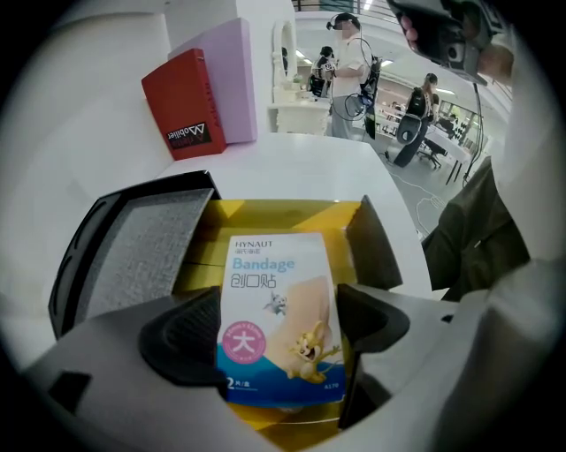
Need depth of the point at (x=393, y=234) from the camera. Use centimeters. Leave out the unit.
14.5
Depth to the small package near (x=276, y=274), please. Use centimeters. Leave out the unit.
10.1
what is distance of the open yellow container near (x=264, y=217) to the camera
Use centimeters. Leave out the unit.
13.8
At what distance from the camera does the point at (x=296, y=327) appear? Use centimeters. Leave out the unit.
7.8
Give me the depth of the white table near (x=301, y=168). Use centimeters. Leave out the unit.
24.0
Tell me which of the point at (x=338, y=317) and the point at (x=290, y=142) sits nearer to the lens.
point at (x=338, y=317)
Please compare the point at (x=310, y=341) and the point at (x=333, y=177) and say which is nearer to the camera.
point at (x=310, y=341)
